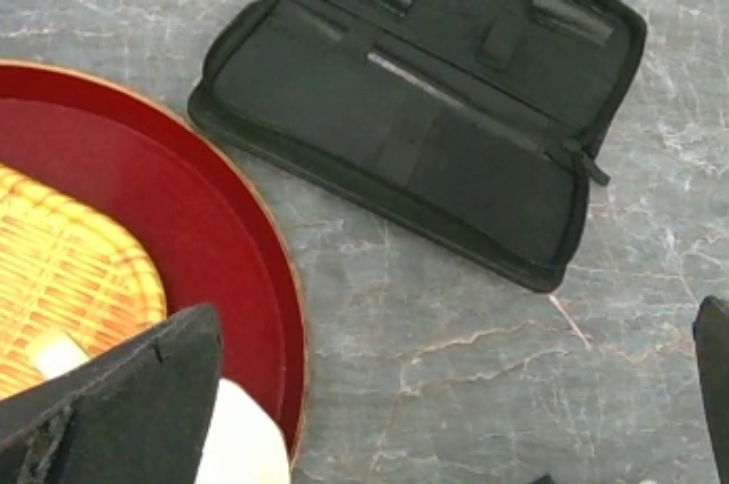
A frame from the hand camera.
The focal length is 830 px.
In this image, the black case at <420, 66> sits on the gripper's left.
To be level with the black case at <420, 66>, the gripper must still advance 30 cm.
